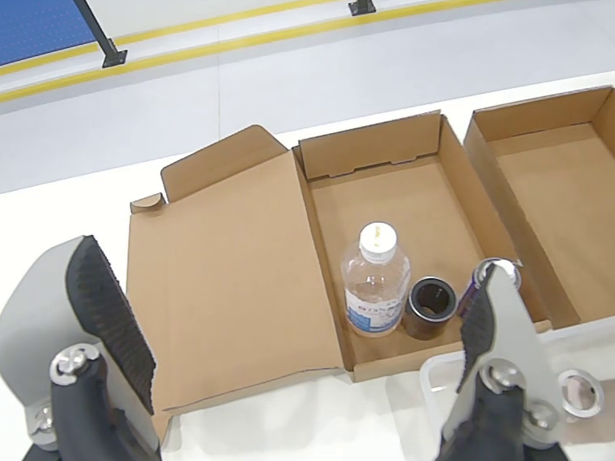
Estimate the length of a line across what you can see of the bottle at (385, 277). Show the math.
Physical size ≈ 6.3 cm
Endpoints: (343, 281), (410, 275)
Apparent size = √((410 − 343)² + (281 − 275)²) = 67 px
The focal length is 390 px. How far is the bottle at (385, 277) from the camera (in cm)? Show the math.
Distance = focal length × physical size ÷ apparent size = 390 × 6.3 ÷ 67 = 36.7 cm
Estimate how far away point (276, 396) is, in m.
0.443
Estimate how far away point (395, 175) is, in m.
0.566
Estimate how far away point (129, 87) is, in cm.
208.2
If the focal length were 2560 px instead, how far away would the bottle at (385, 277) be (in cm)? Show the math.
Distance = focal length × physical size ÷ apparent size = 2560 × 6.3 ÷ 67 = 240.7 cm
